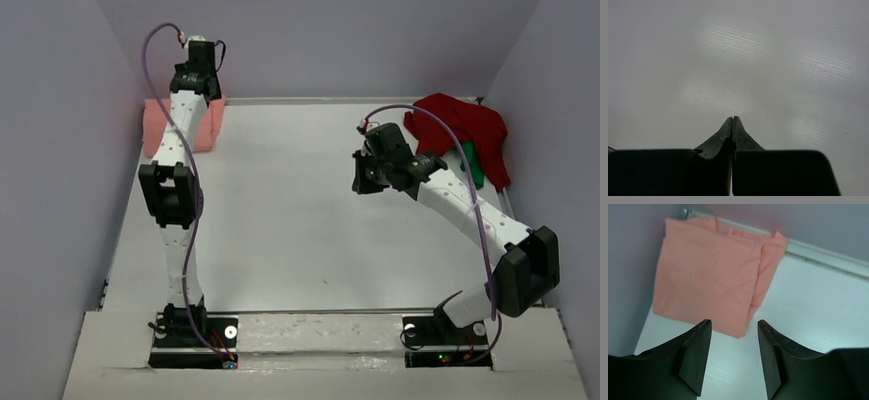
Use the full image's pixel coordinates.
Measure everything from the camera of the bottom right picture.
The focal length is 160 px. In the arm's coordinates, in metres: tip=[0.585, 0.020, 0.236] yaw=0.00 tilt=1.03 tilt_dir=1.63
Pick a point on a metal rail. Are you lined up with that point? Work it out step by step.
Metal rail: pixel (828, 255)
Where the gripper would land if it went straight down: (744, 324)
Gap right in the image ~ 0.184 m
Gap up in the image ~ 0.149 m
Image right, in the arm's axes = (cos(yaw), sin(yaw)) = (cos(0.00), sin(0.00)) = (1.000, 0.000)
Image up, in the arm's axes = (-sin(yaw), cos(yaw)) = (0.000, 1.000)
Move = gap right * image right + gap up * image up = 0.184 * (1.000, 0.000) + 0.149 * (0.000, 1.000) = (0.184, 0.149) m
New position = tip + move = (0.585, 0.020) + (0.184, 0.149) = (0.769, 0.169) m
Distance to move = sqrt(0.184**2 + 0.149**2) = 0.237 m
Lined up (within 0.02 m)? 0.237 >= 0.02, so no
